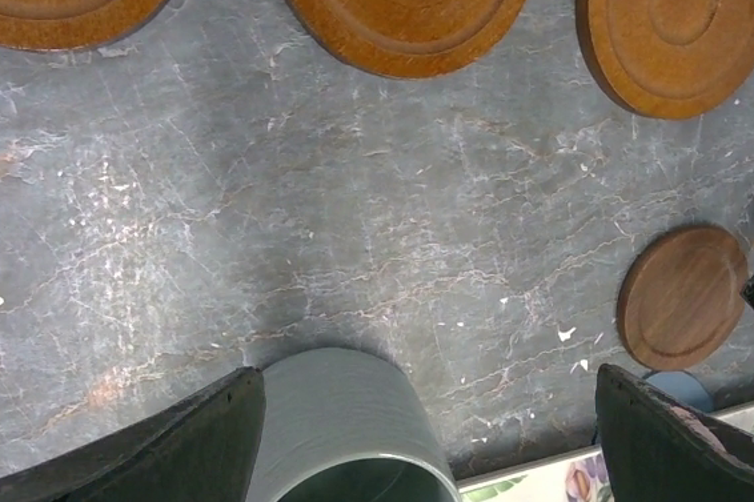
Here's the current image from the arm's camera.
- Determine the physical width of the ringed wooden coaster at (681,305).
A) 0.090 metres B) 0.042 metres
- A)
